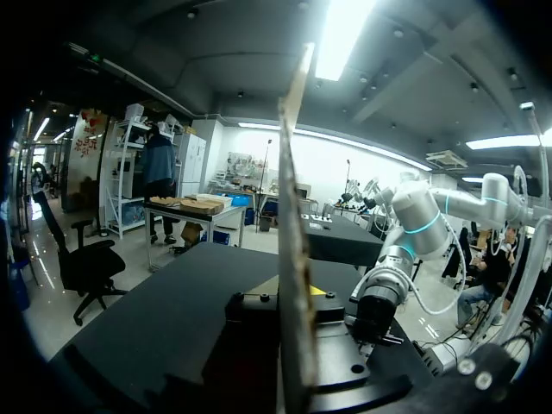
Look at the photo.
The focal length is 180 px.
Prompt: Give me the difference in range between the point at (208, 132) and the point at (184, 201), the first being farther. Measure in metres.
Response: 2.58

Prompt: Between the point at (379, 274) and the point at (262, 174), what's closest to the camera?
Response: point at (379, 274)

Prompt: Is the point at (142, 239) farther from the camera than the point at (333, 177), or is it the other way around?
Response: point at (333, 177)

